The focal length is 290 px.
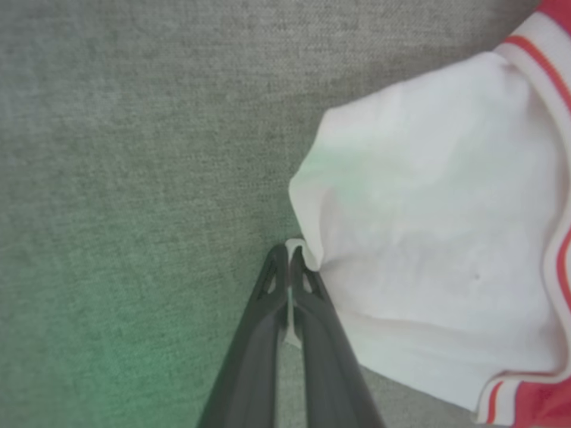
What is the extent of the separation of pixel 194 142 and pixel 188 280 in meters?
0.040

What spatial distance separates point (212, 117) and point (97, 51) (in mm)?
33

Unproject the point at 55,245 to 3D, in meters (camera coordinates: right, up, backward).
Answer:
(-0.063, -0.009, -0.080)

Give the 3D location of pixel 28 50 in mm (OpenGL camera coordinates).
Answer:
(-66, 42, -73)

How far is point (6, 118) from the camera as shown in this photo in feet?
0.243

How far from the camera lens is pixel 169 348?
0.295 feet

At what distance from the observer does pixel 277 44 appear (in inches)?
3.21

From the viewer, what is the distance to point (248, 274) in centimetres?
9.0

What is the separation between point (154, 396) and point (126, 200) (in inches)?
2.43

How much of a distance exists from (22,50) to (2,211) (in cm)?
4.2

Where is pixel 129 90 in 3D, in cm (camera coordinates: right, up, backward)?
(-4.2, 3.3, -7.8)

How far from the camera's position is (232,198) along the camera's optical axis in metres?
0.086

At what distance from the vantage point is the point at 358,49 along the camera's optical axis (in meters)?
0.085

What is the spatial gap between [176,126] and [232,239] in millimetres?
35

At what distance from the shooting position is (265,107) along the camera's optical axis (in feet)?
0.274

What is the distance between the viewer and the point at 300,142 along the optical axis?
8.6cm

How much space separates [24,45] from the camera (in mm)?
73

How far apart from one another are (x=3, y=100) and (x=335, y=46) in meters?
0.090
